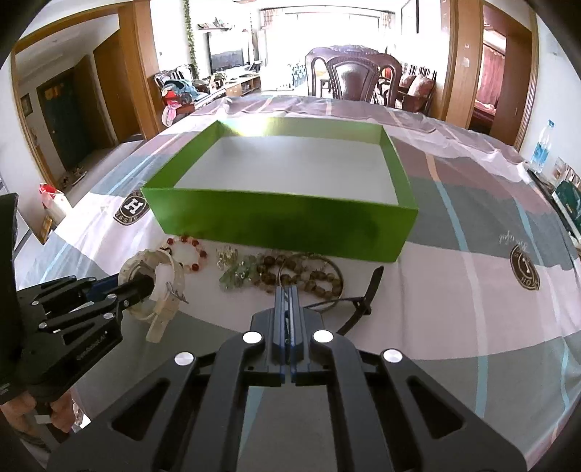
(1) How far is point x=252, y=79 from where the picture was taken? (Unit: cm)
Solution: 381.9
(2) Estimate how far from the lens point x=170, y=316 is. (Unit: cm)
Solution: 15.1
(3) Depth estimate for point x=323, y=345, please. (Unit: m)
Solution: 0.071
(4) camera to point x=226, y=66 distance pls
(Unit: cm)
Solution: 344.8
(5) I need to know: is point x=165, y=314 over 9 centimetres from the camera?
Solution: yes
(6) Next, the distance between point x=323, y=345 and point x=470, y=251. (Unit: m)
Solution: 0.264
